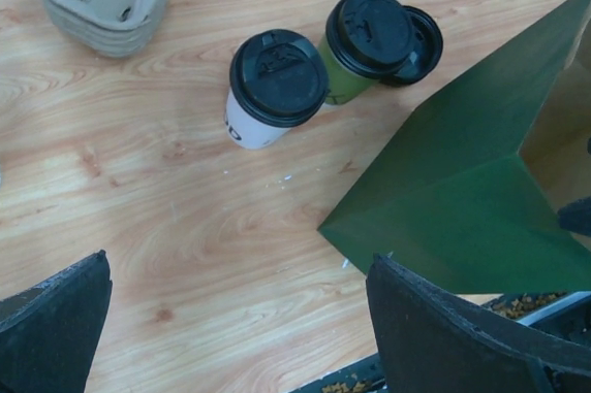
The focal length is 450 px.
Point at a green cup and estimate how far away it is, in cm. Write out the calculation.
Position in the image: (367, 43)
Endpoints: (335, 7), (380, 78)
Apparent size = √((380 - 335)² + (78 - 7)²) = 84 px
True size ≈ 8.0 cm
Depth = focal length × true size / apparent size = 450 × 8.0 / 84 = 42.9 cm
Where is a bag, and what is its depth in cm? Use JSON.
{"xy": [455, 198], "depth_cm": 29.4}
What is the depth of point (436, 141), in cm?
36.9
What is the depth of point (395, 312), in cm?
12.3
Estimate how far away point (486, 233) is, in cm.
29.4
